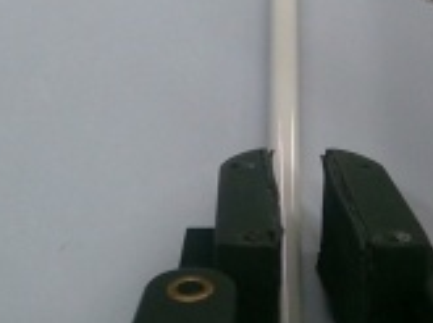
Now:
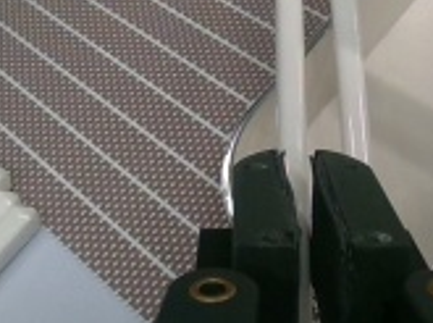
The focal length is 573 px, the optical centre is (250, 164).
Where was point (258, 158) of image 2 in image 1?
on the gripper
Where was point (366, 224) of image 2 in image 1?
on the gripper
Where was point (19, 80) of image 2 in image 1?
out of view
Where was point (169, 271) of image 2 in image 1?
out of view
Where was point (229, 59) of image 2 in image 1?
out of view
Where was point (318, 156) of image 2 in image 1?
on the gripper
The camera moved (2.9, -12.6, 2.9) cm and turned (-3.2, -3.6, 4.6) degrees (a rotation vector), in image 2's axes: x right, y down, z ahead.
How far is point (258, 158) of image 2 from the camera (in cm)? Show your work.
Same point in image 1: it moves with the camera, so can't triangulate
Depth by eye ≈ 10.3 cm
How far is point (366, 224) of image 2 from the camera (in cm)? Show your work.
Same point in image 1: it moves with the camera, so can't triangulate
Depth by eye ≈ 7.8 cm
